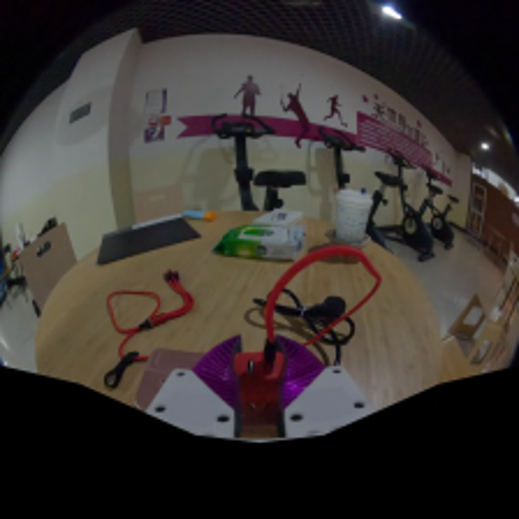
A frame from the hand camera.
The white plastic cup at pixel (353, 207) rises 14.9 cm from the table.
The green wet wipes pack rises 4.3 cm from the table.
